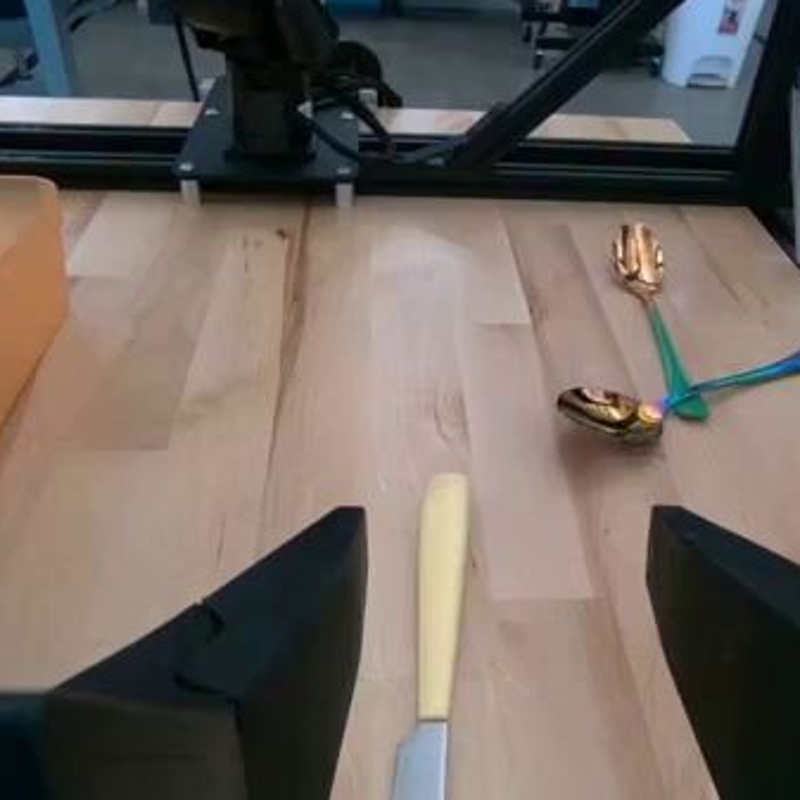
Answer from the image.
### Seen from the wrist camera, if the arm fetches the green-handled spoon at (637, 248) and brings it back to the gripper's starting point, is the trip back a move to the left?
yes

### If you moved straight from the lens to each object at the same pace, which trip, to the green-handled spoon at (637, 248) or the knife at (411, 777), would be slower?
the green-handled spoon

### Working up from the photo's lower edge, would the knife at (411, 777) be met sooner than the green-handled spoon at (637, 248)?
yes

### Rejecting the object shown lower in the frame, which of the knife at (411, 777) or the green-handled spoon at (637, 248) would be chosen?
the green-handled spoon

### A rangefinder aimed at the green-handled spoon at (637, 248) accidentally measured the knife at (411, 777) instead. Is the resulting reading for the green-handled spoon at (637, 248) too low or too high?
too low

### Which side of the knife at (411, 777) would I tap, left or right as seen in the image, to move it closer to the green-handled spoon at (637, 248)?
left

